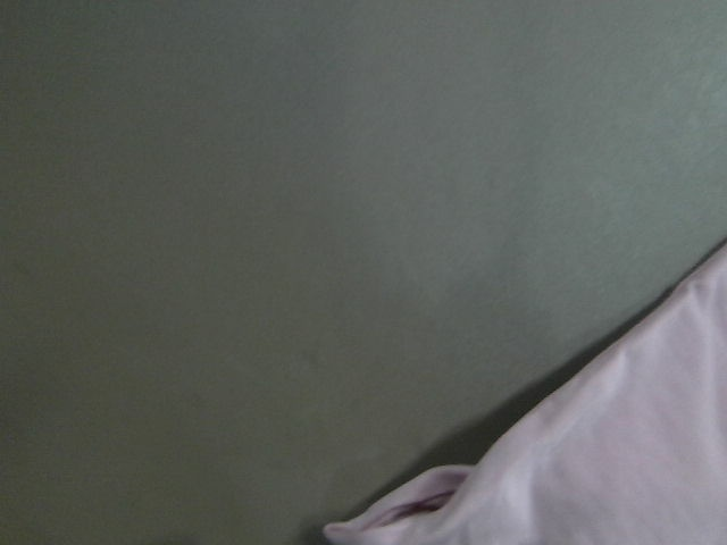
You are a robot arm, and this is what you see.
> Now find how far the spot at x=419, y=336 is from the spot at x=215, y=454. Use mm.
71 mm
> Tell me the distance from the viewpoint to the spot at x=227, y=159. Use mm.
160 mm
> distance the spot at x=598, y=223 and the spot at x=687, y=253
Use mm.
32 mm
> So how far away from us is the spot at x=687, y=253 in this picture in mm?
170 mm
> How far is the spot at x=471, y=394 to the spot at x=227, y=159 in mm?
104 mm
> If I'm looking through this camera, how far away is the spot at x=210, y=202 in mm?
159 mm
